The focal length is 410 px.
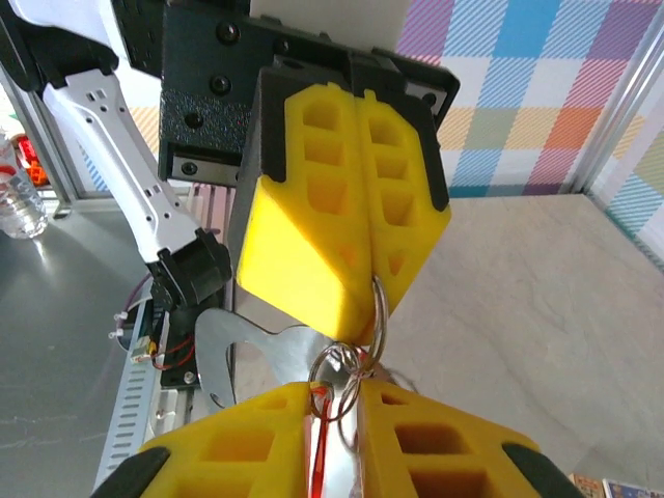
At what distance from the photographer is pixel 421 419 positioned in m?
0.072

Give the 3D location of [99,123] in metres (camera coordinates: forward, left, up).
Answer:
(0.394, 0.222, 0.123)

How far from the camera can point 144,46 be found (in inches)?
9.01

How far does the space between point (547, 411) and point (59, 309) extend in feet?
2.133

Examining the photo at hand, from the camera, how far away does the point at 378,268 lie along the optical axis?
90 mm

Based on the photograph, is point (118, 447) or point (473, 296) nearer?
point (118, 447)

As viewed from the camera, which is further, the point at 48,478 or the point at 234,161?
the point at 48,478

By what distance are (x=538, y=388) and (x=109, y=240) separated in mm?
670

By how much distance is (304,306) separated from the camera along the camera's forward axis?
95mm

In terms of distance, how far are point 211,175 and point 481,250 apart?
62.6cm

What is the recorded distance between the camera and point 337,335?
9.2 centimetres

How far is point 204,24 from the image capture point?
11.2 cm

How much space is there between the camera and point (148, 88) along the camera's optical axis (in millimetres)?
624

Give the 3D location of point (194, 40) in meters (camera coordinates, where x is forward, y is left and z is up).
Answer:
(0.114, 0.037, 0.059)

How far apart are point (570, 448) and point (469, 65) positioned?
0.584 metres

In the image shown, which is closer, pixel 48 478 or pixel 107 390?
pixel 48 478

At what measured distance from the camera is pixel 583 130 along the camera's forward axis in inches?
31.82
